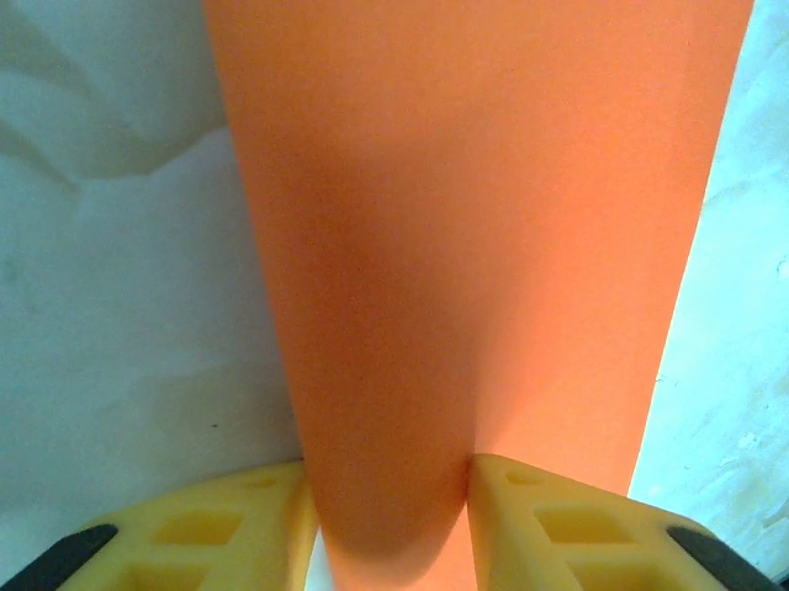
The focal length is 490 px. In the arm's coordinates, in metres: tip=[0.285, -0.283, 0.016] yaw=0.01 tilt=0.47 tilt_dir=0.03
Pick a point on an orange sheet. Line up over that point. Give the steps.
Orange sheet: pixel (475, 175)
Where the gripper would land: (390, 476)
Offset right in the picture ≈ 0.014 m
Offset up in the picture ≈ 0.056 m
Picture right, in the arm's axes = (cos(yaw), sin(yaw)) = (cos(0.01), sin(0.01)) = (1.000, 0.010)
Picture up, in the arm's axes = (-sin(yaw), cos(yaw)) = (-0.010, 1.000)
Move = offset right × picture right + offset up × picture up = 0.014 × (1.000, 0.010) + 0.056 × (-0.010, 1.000) = (0.013, 0.056) m
New position = tip + move = (0.285, -0.283) + (0.013, 0.056) = (0.298, -0.227) m
Distance to move = √(0.013² + 0.056²) = 0.057 m
Already lined up (within 0.02 m)? 0.057 ≥ 0.02, so no
